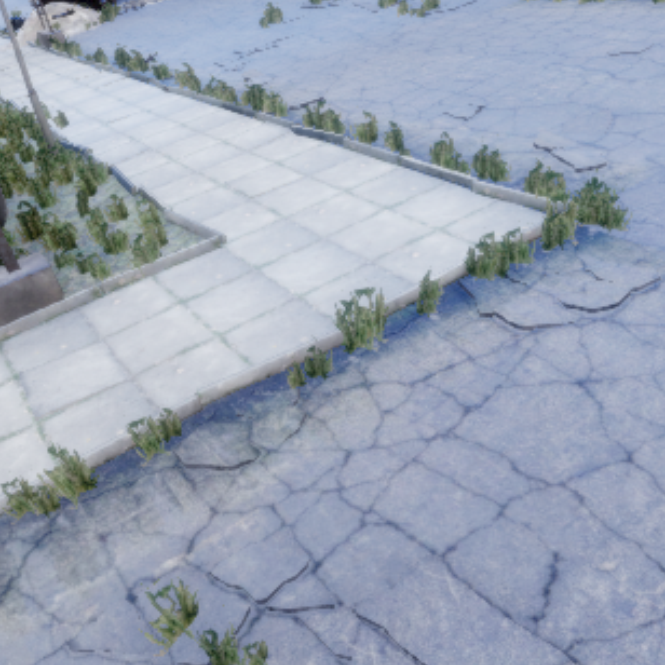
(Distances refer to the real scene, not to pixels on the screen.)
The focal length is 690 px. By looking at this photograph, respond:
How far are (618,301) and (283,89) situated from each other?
10.7 metres

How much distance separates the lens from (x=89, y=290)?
27.7 feet

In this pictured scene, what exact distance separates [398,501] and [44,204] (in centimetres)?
920

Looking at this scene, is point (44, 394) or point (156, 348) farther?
point (156, 348)

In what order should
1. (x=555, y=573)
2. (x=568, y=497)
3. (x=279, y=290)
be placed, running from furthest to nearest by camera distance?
(x=279, y=290)
(x=568, y=497)
(x=555, y=573)

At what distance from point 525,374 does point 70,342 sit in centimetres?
495

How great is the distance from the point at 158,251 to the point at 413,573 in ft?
19.7

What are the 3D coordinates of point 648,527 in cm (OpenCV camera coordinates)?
(201, 127, 441)

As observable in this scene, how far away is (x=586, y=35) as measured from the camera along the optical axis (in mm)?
14354

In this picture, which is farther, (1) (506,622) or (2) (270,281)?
(2) (270,281)

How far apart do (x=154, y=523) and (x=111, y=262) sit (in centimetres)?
513

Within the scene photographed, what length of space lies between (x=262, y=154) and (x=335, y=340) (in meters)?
6.21

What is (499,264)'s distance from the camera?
7.23 m

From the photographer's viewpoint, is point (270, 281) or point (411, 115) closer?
point (270, 281)

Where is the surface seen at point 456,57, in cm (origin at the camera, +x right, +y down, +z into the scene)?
(249, -552, 1481)

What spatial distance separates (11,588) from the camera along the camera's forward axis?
4807 mm

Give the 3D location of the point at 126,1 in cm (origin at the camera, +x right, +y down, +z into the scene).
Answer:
(-1001, -1574, 3450)

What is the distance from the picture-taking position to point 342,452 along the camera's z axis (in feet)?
17.9

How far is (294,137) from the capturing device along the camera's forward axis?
1241 centimetres

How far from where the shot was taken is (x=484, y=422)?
18.0 feet

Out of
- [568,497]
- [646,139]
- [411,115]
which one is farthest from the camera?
[411,115]

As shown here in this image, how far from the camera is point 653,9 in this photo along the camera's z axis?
1503 cm

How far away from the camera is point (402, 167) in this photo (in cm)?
1033
